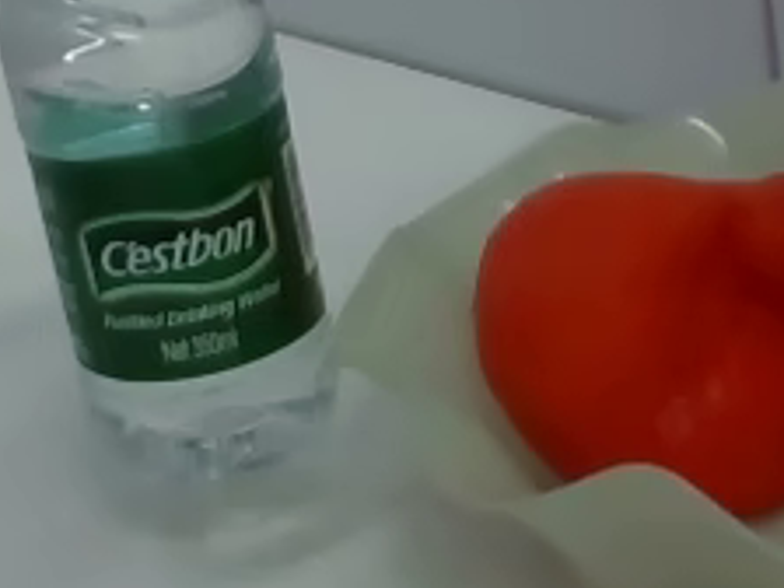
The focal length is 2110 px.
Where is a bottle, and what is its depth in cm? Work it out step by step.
Position in the image: (131, 29)
Endpoints: (15, 108), (273, 44)
Apparent span = sqrt((273 - 15)**2 + (108 - 44)**2) = 266 px
True span ~ 5.8 cm
Depth = focal length * true span / apparent span = 2110 * 5.8 / 266 = 46.0 cm
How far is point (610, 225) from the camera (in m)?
0.455
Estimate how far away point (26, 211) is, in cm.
74.1
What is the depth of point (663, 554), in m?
0.392
